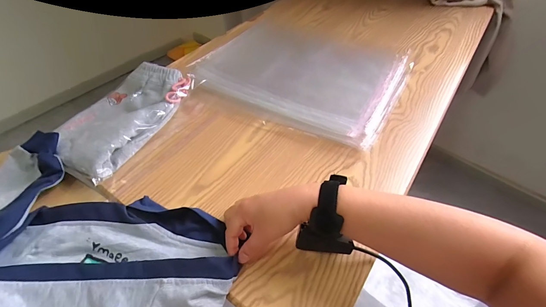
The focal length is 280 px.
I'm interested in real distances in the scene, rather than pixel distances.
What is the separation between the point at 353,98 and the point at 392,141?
12.7 cm

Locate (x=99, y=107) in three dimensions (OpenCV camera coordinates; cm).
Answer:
(-34.0, -9.1, 54.5)

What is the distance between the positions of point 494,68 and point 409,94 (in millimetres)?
801

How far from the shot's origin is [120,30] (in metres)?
2.015

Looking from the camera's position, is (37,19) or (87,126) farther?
(37,19)

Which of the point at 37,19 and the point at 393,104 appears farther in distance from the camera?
the point at 37,19

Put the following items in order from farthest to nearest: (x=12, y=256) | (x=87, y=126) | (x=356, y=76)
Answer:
(x=356, y=76), (x=87, y=126), (x=12, y=256)

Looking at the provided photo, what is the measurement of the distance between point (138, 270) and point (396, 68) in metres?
0.630

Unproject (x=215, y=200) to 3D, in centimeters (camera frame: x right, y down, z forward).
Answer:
(-8.8, 7.2, 42.5)

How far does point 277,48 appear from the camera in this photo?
69.3cm

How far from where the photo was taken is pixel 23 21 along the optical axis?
175.8 centimetres

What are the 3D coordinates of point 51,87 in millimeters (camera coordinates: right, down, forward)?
(-1608, -481, 2017)

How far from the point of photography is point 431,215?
0.278 metres

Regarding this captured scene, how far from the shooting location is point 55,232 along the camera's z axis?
385 mm

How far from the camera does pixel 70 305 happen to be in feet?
1.081

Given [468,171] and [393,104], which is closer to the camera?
[393,104]

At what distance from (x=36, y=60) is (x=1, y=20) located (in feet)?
0.855

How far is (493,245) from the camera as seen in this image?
24.9 centimetres

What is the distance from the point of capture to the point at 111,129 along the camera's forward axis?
0.472 m

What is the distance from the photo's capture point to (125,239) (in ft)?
1.241

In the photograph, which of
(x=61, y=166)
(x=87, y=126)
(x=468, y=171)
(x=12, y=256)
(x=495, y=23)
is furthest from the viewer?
(x=468, y=171)

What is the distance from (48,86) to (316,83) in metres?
2.220

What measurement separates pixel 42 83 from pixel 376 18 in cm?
226.9
